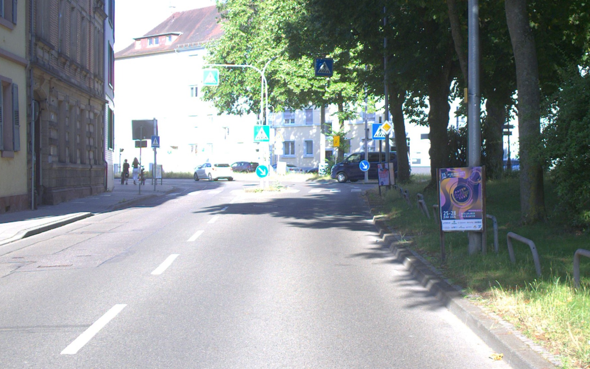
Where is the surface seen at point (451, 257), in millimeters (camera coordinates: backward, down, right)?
(-15688, 1004, 2176)

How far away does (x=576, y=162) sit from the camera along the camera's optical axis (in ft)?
54.9

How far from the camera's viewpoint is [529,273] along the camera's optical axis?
12285 mm

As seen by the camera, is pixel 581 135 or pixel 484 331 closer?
pixel 484 331

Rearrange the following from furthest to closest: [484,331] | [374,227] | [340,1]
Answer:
[340,1] > [374,227] > [484,331]

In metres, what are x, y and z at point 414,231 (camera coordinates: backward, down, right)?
(-21.24, 0.88, 2.24)

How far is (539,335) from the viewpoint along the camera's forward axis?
29.2 ft

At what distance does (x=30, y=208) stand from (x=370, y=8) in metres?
16.2

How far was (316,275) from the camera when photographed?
14.5m

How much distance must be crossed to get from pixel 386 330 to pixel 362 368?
6.12 feet

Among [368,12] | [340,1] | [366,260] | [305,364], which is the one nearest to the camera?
[305,364]

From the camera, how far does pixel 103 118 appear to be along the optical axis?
47.2 meters

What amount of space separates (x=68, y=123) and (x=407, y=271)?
2557cm

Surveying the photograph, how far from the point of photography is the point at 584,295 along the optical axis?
1056cm

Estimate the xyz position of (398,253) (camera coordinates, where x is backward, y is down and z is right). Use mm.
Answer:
(-18127, 1086, 1660)

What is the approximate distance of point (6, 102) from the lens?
2942cm

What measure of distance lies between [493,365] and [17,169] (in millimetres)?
24485

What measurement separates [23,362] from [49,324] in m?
1.78

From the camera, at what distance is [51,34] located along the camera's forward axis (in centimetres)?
3455

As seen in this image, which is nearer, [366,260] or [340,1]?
[366,260]

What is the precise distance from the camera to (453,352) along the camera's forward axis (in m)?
8.87

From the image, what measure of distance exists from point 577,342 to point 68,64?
32.6 m
